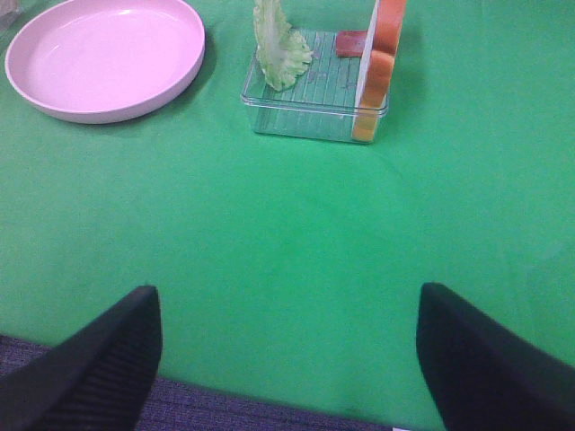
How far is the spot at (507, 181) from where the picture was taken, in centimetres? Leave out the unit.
38.6

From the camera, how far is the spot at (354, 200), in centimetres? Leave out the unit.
38.0

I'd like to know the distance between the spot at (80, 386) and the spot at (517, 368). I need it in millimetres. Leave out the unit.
75

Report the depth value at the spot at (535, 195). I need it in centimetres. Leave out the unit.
37.7

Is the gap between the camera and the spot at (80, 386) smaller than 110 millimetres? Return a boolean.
True

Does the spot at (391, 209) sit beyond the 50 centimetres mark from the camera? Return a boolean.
False

